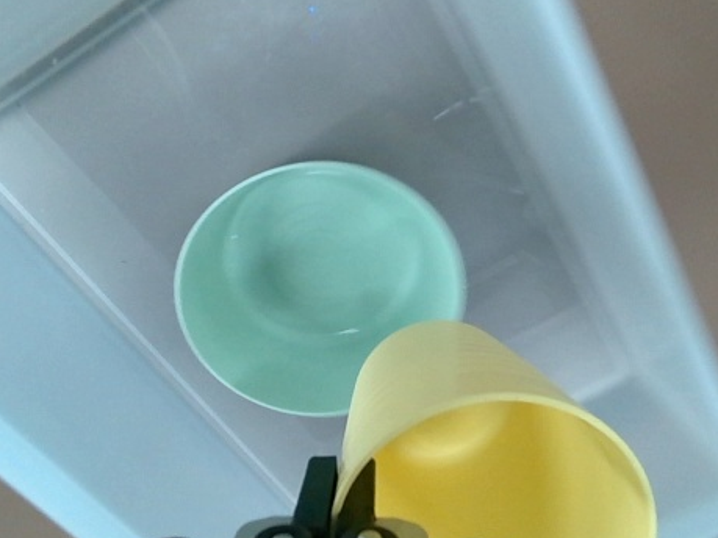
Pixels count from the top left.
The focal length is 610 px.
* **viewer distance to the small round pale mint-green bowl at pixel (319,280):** 298mm.
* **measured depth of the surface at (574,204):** 295mm.
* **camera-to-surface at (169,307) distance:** 309mm.
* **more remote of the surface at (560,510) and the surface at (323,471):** The surface at (560,510).
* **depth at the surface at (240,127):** 271mm.
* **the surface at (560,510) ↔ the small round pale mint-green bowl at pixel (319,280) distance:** 154mm.
